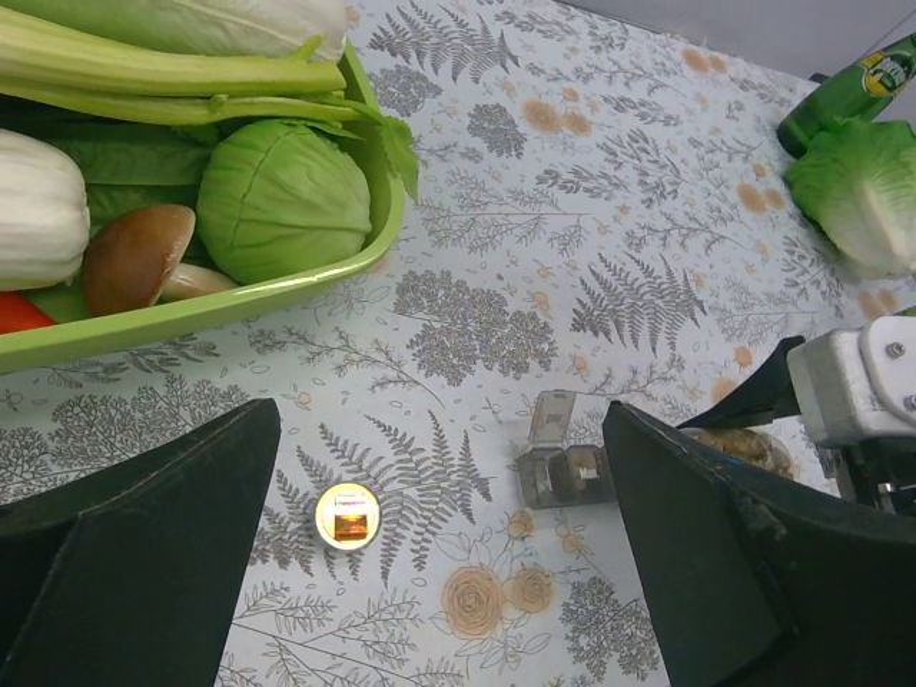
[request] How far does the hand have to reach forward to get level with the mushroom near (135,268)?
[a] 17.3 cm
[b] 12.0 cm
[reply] b
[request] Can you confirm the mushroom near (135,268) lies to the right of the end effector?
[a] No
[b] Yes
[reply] a
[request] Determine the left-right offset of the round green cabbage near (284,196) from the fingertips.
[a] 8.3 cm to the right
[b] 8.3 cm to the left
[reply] b
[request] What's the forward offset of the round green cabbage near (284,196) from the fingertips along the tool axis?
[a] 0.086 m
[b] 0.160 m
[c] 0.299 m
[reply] b
